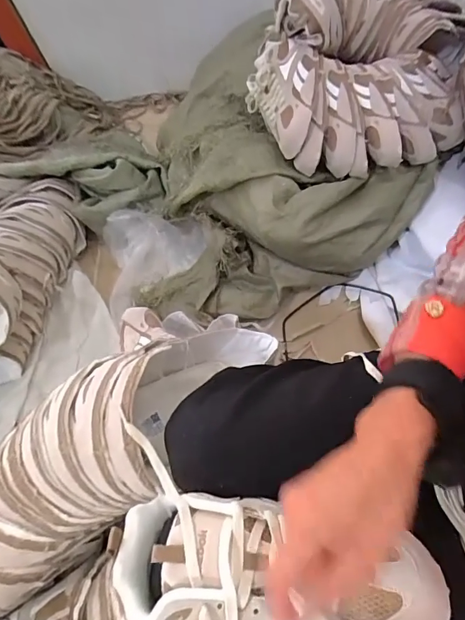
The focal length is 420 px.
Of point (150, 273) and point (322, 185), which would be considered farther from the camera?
point (150, 273)

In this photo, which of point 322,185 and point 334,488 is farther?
point 322,185

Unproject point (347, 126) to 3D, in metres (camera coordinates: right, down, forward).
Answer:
(0.217, -0.340, 0.765)

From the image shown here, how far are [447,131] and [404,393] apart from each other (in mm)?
771

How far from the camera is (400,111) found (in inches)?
29.67

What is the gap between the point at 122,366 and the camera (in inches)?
17.06

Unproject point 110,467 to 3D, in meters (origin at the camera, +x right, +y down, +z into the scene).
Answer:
(-0.110, 0.146, 0.400)

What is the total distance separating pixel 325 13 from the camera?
0.775 m

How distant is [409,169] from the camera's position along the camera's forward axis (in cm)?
81.1

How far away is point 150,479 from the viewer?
381mm

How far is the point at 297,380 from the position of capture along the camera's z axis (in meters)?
0.389

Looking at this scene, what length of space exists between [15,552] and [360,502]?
350 mm

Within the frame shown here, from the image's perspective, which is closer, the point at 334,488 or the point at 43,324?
the point at 334,488

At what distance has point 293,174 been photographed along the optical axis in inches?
31.04

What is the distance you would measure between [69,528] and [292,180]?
64.2 cm

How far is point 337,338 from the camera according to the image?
0.871 meters

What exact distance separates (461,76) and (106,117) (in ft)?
3.092

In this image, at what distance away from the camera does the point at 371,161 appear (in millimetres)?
768

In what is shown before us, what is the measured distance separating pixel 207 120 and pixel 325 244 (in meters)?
0.421

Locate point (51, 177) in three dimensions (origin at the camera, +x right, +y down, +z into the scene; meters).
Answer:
(-0.406, -0.305, 1.030)

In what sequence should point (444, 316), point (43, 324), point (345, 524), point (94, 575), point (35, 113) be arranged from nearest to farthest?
point (345, 524) < point (444, 316) < point (94, 575) < point (43, 324) < point (35, 113)

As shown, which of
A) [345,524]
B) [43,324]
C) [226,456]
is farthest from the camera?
[43,324]

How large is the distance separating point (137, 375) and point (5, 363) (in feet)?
2.069
